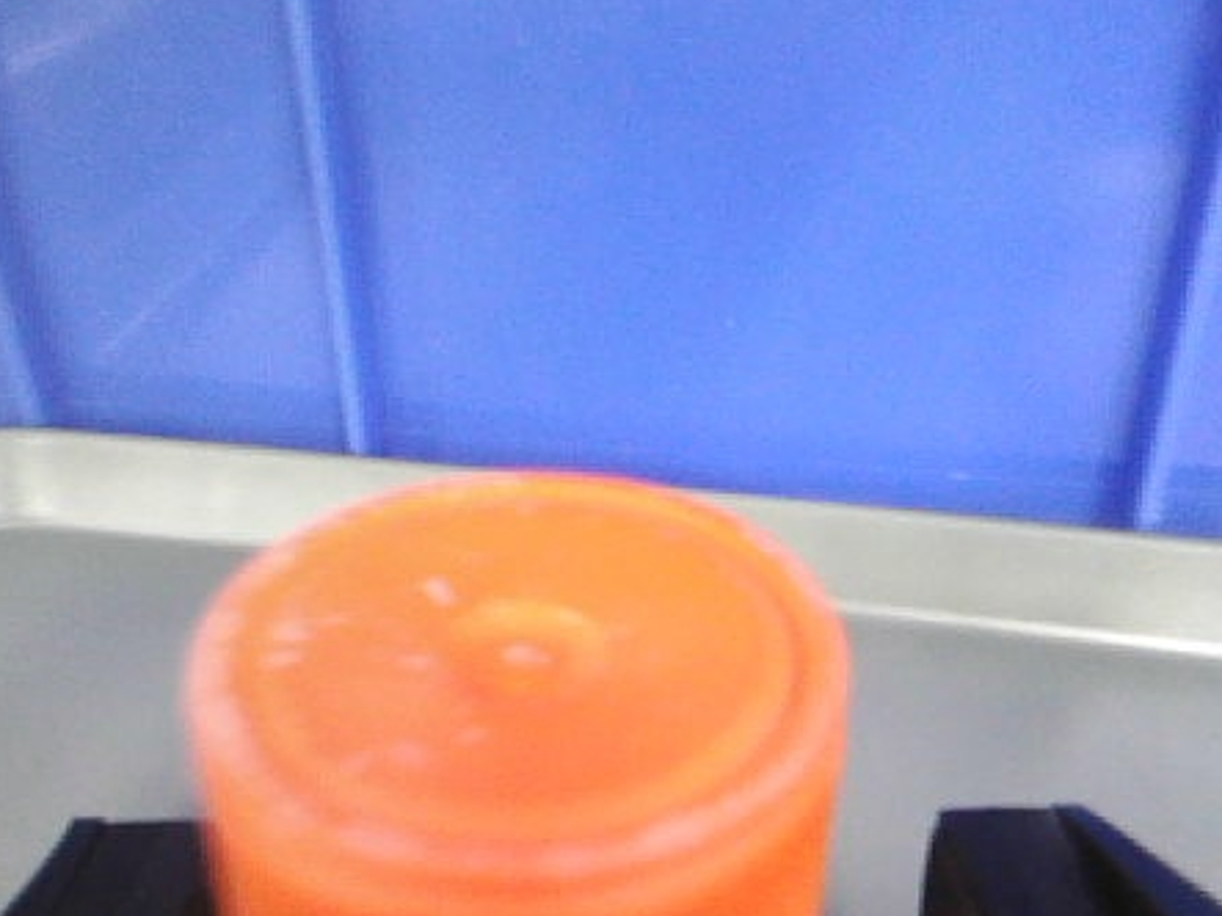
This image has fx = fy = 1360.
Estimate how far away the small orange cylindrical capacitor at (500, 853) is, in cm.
8.8
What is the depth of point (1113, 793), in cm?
19.9
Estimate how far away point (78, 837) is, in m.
0.101
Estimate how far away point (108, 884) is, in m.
0.095
